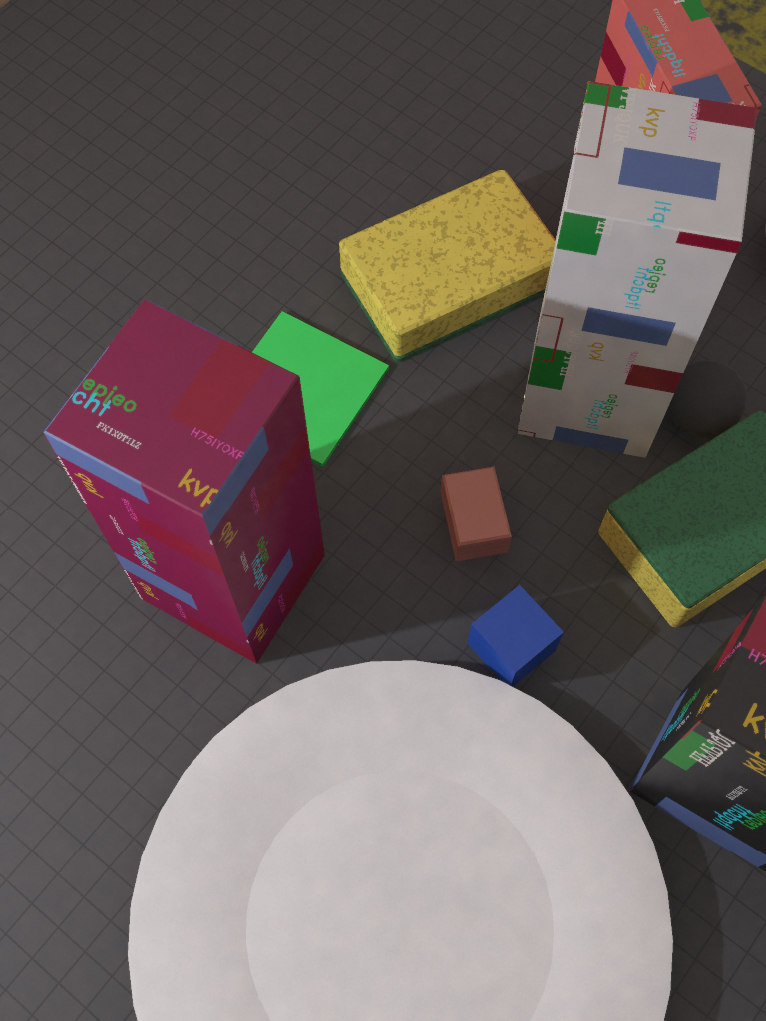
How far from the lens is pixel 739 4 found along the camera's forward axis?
2.053 meters

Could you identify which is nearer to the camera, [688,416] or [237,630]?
[237,630]

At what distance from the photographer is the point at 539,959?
56.3cm

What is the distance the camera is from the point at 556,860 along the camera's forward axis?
57.9 cm

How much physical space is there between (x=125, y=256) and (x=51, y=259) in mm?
45

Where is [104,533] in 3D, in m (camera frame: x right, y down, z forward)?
(-0.129, 0.011, 0.554)

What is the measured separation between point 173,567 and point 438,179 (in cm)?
34.1

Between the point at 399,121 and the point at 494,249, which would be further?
the point at 399,121

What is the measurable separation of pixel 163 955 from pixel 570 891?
0.638ft

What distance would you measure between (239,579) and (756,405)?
333 mm

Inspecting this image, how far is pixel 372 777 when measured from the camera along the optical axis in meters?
0.598

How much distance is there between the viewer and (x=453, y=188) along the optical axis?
748 mm

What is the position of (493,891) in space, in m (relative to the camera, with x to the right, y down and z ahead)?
(0.053, 0.184, 0.576)

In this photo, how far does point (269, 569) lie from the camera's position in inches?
22.13

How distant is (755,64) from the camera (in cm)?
199.9

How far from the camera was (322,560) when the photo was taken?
2.128 feet

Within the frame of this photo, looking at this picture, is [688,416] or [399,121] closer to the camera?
[688,416]
